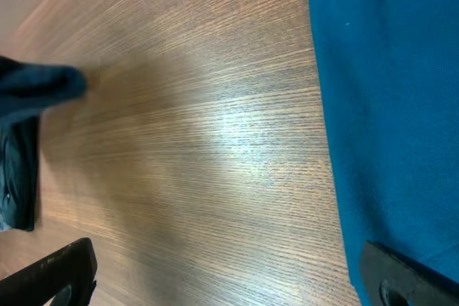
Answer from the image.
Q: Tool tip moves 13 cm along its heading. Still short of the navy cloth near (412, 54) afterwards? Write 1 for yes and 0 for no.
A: 0
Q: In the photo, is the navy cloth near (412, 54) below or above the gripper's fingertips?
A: above
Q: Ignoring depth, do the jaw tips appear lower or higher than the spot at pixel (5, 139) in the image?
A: lower
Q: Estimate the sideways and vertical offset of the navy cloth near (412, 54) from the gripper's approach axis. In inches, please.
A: right: 3.4 in and up: 2.3 in
